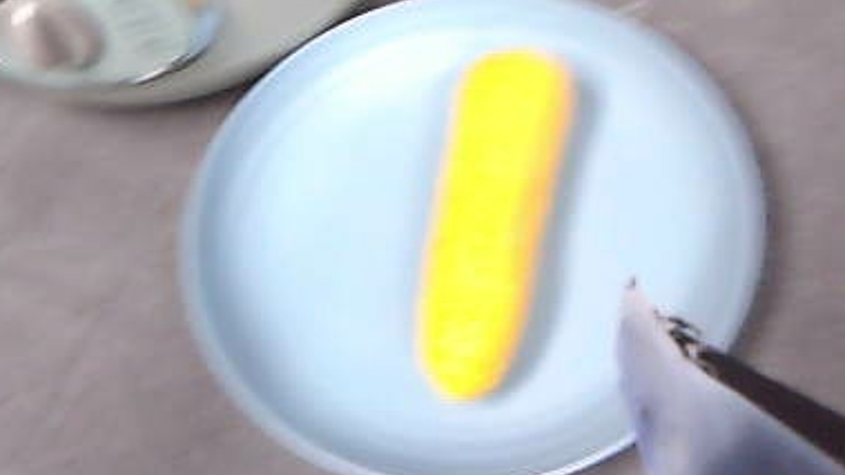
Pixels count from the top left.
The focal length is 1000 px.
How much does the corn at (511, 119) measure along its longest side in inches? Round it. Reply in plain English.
close to 5 inches
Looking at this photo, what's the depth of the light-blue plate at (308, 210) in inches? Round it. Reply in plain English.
Roughly 16 inches from the viewpoint.
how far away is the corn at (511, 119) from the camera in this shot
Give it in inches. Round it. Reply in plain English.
Around 14 inches.
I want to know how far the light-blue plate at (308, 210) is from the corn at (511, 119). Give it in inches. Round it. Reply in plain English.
4 inches or so.
